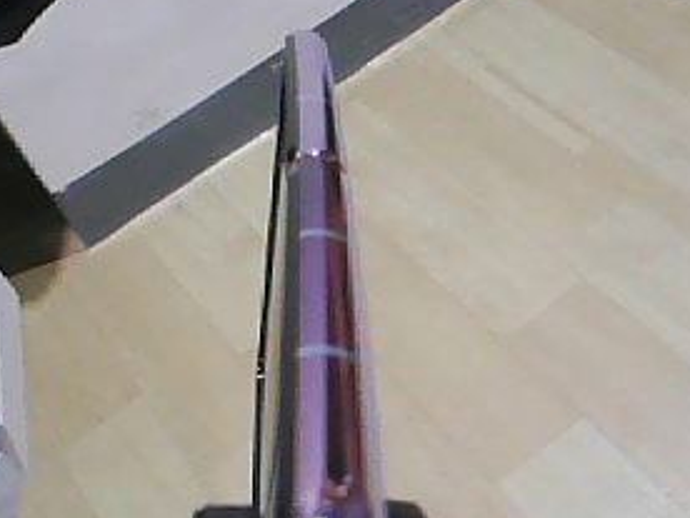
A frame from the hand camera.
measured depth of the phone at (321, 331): 12 cm
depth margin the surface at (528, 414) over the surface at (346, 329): 124 cm
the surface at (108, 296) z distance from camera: 166 cm
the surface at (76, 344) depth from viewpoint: 162 cm
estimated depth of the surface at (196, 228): 170 cm
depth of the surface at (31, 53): 152 cm
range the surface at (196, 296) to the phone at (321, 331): 151 cm
